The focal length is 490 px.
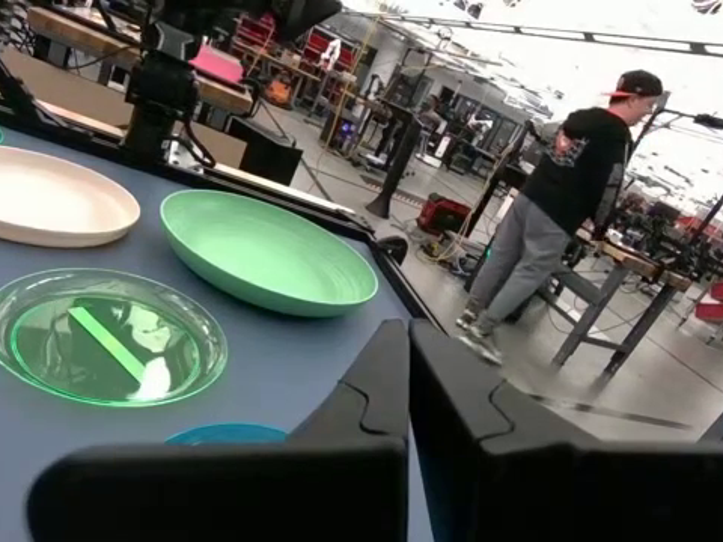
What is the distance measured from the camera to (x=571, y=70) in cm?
466.4

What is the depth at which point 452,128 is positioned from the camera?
16.359 feet

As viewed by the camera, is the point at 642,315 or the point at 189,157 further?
the point at 642,315

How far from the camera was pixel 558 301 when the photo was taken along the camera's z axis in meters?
3.74

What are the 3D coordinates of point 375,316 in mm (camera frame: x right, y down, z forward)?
(16, 54, 576)

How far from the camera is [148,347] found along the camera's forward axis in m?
0.35

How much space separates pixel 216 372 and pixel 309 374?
0.09 m

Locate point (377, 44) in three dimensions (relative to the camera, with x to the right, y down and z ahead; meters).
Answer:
(0.157, -2.299, 4.959)

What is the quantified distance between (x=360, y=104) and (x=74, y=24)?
144.56 inches

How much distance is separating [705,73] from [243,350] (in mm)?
5080

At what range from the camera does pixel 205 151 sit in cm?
76.4

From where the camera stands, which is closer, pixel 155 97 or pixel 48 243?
pixel 48 243

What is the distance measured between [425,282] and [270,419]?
341.0 cm

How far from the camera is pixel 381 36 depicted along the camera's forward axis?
494.1 centimetres

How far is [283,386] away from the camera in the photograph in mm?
381

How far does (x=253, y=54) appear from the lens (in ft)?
14.84

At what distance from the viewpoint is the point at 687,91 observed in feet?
13.81

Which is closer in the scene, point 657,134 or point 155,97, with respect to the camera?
point 155,97

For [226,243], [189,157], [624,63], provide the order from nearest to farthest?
[226,243] → [189,157] → [624,63]

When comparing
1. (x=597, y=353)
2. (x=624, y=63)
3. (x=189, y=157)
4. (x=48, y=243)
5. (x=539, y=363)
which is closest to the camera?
(x=48, y=243)

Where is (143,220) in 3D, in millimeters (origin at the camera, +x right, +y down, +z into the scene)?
(-241, -56, 536)

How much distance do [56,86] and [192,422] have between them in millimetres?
1612

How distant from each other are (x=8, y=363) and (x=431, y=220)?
4.65 meters
